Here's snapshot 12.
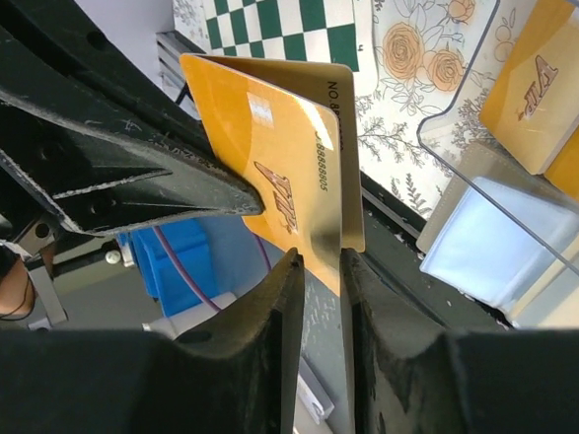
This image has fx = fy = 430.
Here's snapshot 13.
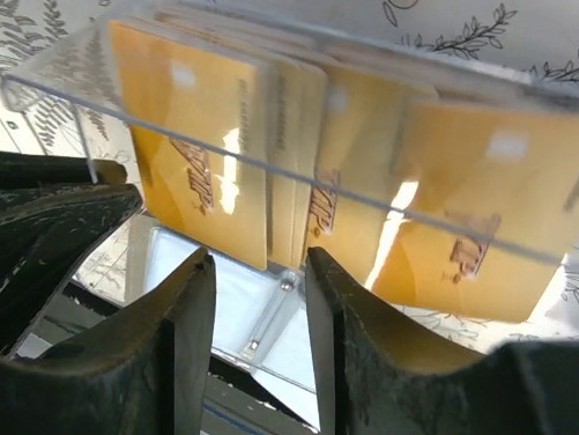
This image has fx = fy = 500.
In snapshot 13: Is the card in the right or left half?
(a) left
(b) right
(a)
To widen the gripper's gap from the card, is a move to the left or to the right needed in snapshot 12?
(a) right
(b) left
(b)
